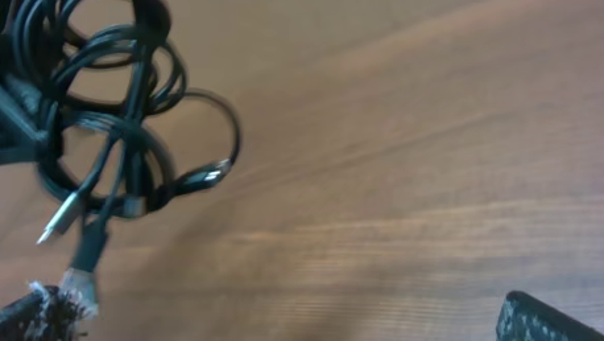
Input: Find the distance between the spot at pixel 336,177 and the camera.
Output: roughly 51.7 cm
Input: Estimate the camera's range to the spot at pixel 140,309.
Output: roughly 52.9 cm
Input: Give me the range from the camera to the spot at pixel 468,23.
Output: roughly 60.1 cm
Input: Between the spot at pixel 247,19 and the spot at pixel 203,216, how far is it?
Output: roughly 36.0 cm
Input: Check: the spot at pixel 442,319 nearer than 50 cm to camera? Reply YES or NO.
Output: YES
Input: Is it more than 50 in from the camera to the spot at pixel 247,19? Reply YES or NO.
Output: NO
